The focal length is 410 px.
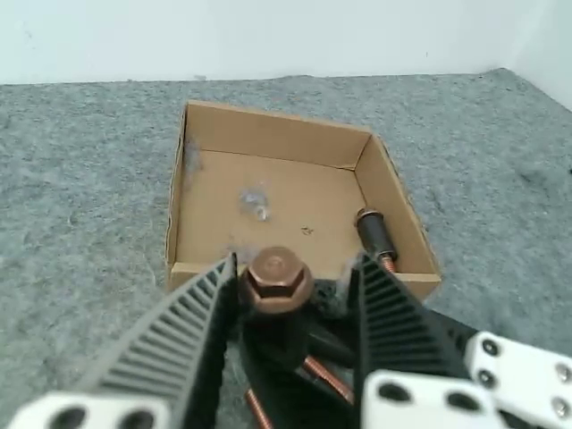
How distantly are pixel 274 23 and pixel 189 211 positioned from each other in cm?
30.8

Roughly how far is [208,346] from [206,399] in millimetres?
11

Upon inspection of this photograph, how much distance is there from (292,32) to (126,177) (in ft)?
1.01

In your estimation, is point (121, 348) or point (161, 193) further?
point (161, 193)

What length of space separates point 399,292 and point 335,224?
0.903ft

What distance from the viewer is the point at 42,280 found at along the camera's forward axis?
285 mm

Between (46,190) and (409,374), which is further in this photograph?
(46,190)

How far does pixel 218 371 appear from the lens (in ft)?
0.33

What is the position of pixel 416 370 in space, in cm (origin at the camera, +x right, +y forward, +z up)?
(2.7, 7.9, -3.0)

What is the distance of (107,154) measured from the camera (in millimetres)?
400

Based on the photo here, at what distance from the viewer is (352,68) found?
62.7 centimetres

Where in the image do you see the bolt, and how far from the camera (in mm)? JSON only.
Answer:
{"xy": [275, 280], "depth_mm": 113}

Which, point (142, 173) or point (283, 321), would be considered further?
point (142, 173)

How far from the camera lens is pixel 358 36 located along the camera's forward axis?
0.59 metres

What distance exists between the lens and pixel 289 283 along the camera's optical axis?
0.11 meters

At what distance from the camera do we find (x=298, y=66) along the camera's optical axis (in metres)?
0.59

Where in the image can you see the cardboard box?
(269, 134)

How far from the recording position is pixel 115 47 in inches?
18.56

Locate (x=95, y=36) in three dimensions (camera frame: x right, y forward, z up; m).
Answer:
(-0.203, 0.453, 0.196)
